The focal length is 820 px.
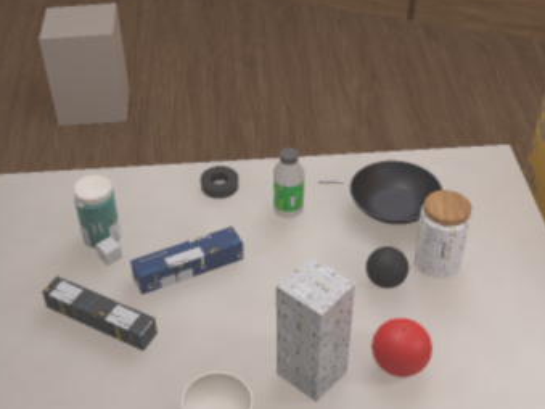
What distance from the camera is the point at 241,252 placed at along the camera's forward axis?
135.3 centimetres

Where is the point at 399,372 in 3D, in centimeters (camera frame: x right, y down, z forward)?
(17.7, 23.5, 115.9)

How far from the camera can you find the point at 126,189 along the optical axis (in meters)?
1.50

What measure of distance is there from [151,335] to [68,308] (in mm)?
143

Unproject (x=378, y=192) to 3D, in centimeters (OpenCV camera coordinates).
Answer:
(18.8, -2.1, 148.2)

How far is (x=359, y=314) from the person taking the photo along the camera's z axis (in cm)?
128.1

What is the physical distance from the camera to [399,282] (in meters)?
1.29

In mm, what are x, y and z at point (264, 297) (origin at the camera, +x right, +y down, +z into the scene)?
(-13, 148, 1307)

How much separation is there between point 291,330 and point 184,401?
0.18 meters

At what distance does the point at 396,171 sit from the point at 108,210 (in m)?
0.52

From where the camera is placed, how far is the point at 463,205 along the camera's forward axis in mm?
1271

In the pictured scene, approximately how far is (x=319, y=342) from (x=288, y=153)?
0.41 m

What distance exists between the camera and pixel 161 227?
142.5 cm

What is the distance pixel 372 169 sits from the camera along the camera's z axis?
1.48 m

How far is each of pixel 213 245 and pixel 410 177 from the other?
1.279ft

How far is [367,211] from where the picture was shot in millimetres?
1391

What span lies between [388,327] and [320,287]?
0.16 m

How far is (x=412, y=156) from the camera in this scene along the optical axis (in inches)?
61.47
